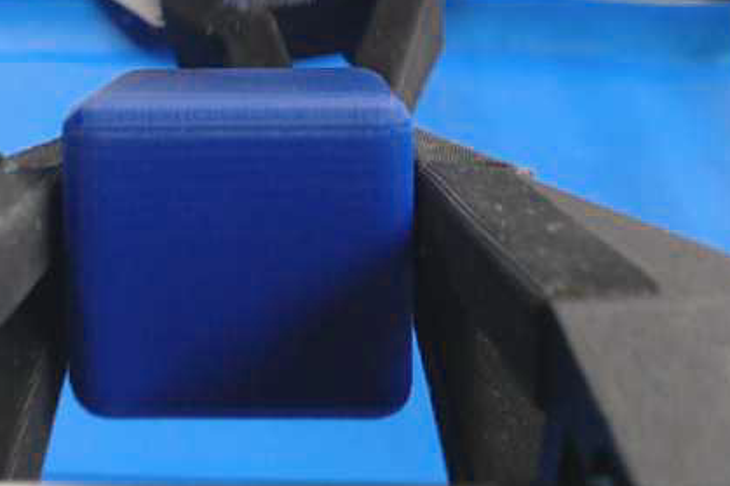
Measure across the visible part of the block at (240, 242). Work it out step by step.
True span ~ 4.6 cm
Endpoints: (63, 244), (412, 241)
Span in the image = sqrt((412 - 63)**2 + (244 - 241)**2) = 349 px
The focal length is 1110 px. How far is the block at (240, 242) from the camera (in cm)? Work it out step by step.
Depth = focal length * true span / span in the image = 1110 * 4.6 / 349 = 14.6 cm
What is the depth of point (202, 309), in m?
0.15
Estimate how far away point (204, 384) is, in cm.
15.0
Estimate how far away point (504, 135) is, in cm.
59.6
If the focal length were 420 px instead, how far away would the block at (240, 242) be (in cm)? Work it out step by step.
Depth = focal length * true span / span in the image = 420 * 4.6 / 349 = 5.5 cm
